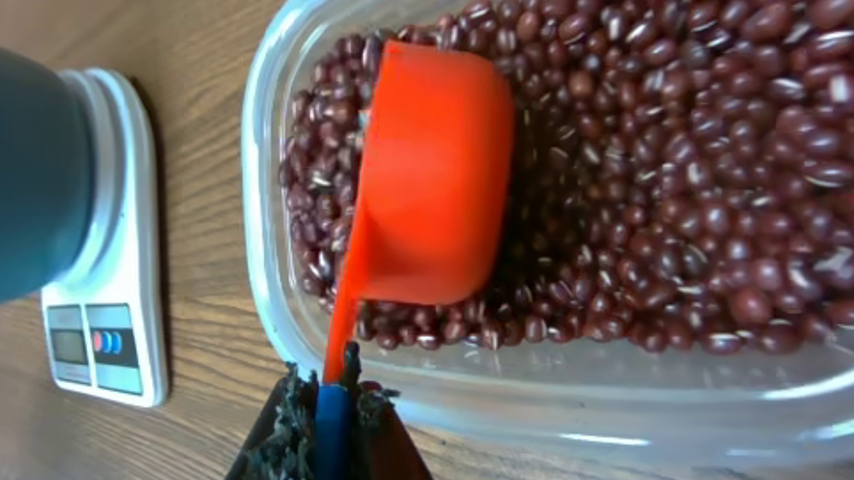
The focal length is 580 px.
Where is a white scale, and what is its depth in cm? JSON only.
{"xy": [100, 301], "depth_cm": 36.5}
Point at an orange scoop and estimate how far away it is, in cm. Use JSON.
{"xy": [419, 257], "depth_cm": 11.5}
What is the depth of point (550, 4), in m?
0.151
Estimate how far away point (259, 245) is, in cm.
17.0
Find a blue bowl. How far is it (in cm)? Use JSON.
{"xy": [2, 154], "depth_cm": 28.4}
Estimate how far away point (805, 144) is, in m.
0.112
